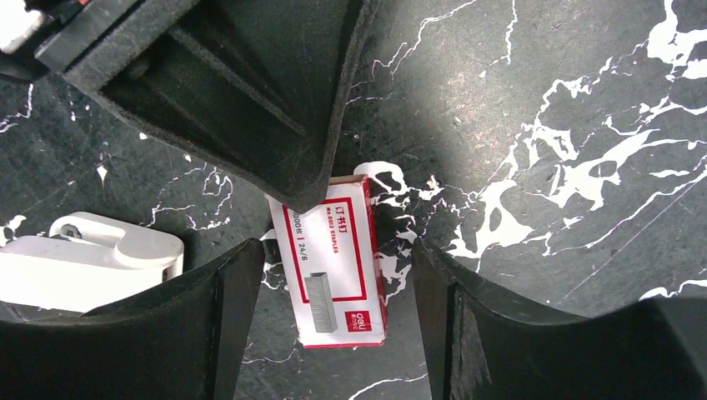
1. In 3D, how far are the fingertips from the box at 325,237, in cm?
0.7 cm
